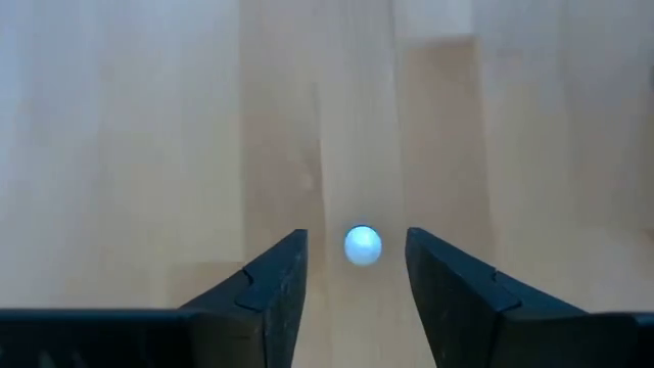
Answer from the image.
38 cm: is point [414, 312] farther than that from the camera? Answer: No
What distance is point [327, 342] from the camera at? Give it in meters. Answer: Looks like 0.180 m.
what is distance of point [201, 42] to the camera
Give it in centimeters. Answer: It's 20.1 cm away.
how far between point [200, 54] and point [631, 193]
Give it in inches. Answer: 9.9 in or so.
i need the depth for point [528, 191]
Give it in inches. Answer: Roughly 6.9 in from the viewpoint.
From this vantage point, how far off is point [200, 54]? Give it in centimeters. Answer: Its depth is about 20.1 cm.
